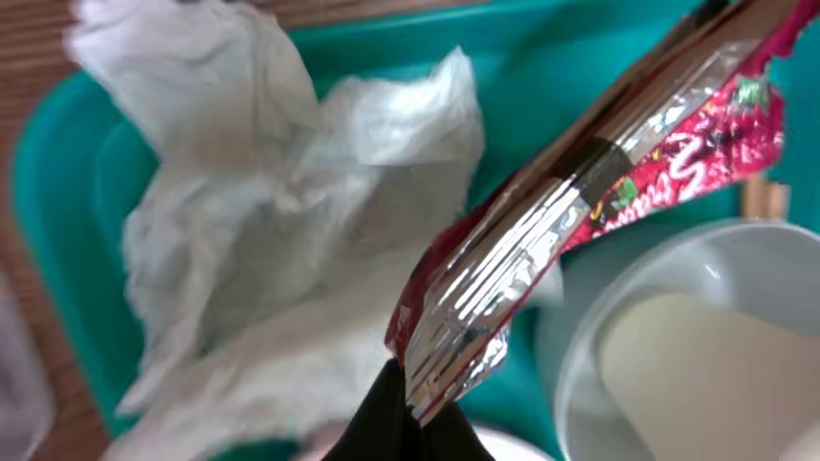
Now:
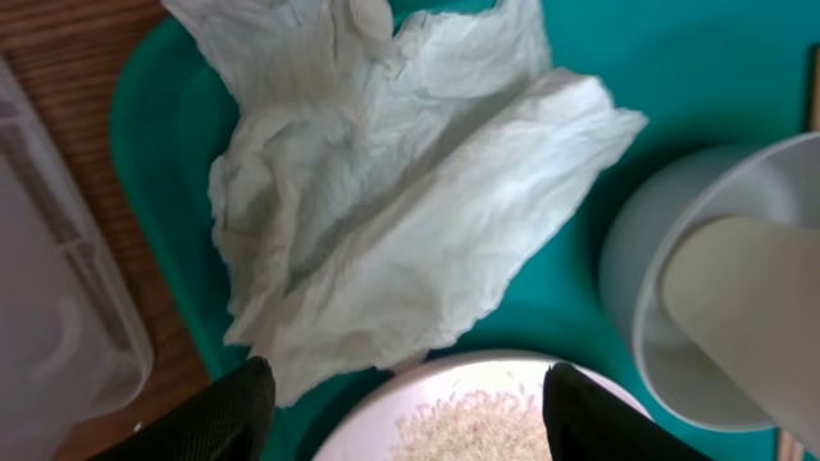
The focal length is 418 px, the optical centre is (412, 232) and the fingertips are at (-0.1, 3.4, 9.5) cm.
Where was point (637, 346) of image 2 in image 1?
[559, 409]
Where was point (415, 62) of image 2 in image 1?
[342, 128]
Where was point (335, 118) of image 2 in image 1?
[256, 180]
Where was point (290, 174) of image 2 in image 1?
[205, 235]
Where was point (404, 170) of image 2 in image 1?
[329, 232]
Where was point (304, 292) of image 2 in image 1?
[210, 371]
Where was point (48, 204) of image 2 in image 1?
out of view
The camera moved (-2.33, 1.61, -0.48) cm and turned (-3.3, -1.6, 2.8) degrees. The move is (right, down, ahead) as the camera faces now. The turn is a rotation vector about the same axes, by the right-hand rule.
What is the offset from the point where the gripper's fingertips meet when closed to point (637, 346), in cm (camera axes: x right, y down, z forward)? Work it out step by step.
In image 1: (559, 409)
Lens distortion: small
Corrected for the turn = (559, 409) rotated by (3.3, 1.6, -2.8) degrees = (577, 375)
Disparity in x = 577 - 637 = -60 px
Pixels from centre = 577 - 412 = 165 px
Depth = (focal length · move right - pixels from centre · move ahead) / disparity = (418 · (-2.33) - 165 · (-0.48)) / (-60) = (-973.94 - (-79.2)) / (-60) = -894.74 / (-60) = 14.9 cm
Right of the camera = (x - centre x) · depth / focal length = (637 - 412) · 14.9 / 418 = 8.0 cm
Down from the camera = (y - centre y) · depth / focal length = (346 - 232) · 14.9 / 418 = 4.1 cm
From the fingertips = (right, down, depth) - fingertips = (8.0, 4.1, 14.9) - (-0.1, 3.4, 9.5) = (8.1, 0.7, 5.4) cm
Between the fingers? no
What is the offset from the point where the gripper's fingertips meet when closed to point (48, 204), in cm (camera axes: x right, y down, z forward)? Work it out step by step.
In image 1: out of view, so can't triangulate
Estimated depth ≈ 15.2 cm
Right of the camera ≈ -13.4 cm
Down from the camera ≈ -1.0 cm
From the fingertips = (right, down, depth) - fingertips = (-13.4, -1.0, 15.2) - (-0.1, 3.4, 9.5) = (-13.3, -4.4, 5.7) cm
Between the fingers? no
